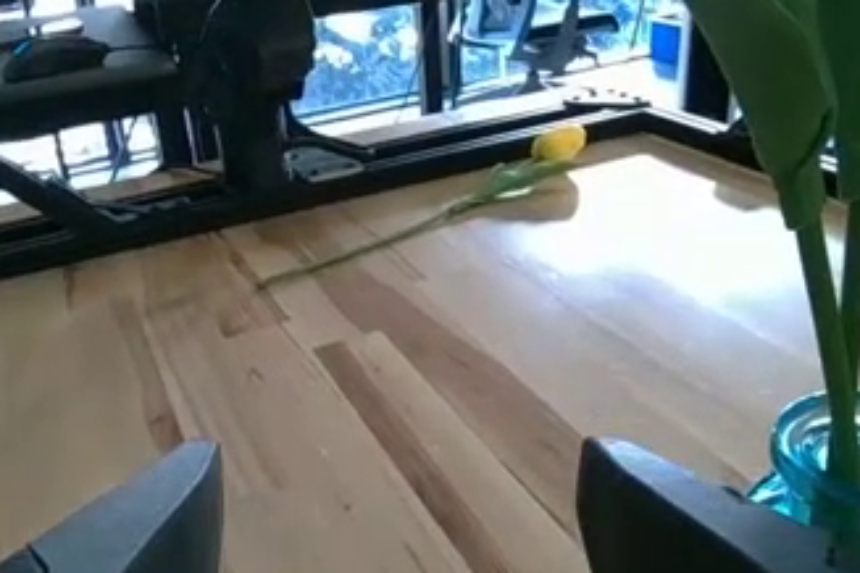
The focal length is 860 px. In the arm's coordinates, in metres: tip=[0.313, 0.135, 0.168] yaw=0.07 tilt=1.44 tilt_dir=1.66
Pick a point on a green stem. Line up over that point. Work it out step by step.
Green stem: pixel (837, 379)
Where the gripper would land: below the image
Offset right in the image: about 0.088 m
Offset up in the image: about 0.060 m
Image right, in the arm's axes = (cos(yaw), sin(yaw)) = (cos(0.07), sin(0.07)) = (0.998, 0.070)
Image up, in the arm's axes = (-sin(yaw), cos(yaw)) = (-0.070, 0.998)
Move = offset right * image right + offset up * image up = 0.088 * (0.998, 0.070) + 0.060 * (-0.070, 0.998) = (0.084, 0.066) m
Goal = tip + move = (0.313, 0.135) + (0.084, 0.066) = (0.397, 0.201) m
Length of the move = sqrt(0.084^2 + 0.066^2) = 0.107 m
Lined up before the move (within 0.02 m)? 0.107 >= 0.02, so no
